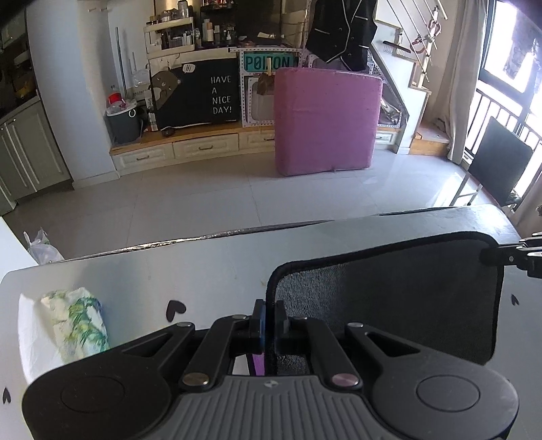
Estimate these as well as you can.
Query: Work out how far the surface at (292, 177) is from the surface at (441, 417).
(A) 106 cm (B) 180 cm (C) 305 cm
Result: B
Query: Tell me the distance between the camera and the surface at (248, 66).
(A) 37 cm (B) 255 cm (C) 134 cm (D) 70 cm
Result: C
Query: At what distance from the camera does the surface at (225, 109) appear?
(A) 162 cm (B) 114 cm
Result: A
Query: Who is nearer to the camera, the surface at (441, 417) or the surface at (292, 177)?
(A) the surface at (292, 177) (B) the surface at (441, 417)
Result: B
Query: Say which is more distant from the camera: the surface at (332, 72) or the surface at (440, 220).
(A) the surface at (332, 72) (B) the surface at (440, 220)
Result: A
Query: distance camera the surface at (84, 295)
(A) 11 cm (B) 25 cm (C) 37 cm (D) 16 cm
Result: B
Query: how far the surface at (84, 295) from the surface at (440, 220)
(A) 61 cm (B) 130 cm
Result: A
